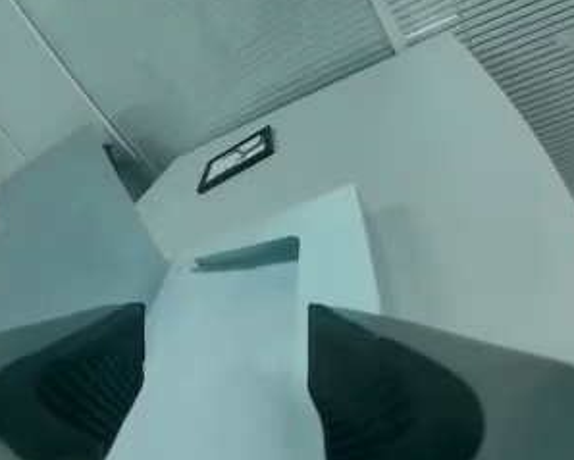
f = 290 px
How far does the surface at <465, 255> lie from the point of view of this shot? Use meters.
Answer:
About 0.243 m
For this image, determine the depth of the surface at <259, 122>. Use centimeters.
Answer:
About 80.3 cm
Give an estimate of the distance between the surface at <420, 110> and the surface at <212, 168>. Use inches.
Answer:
About 19.5 in
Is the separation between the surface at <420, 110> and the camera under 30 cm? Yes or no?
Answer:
No
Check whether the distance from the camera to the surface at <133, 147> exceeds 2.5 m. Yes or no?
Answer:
No
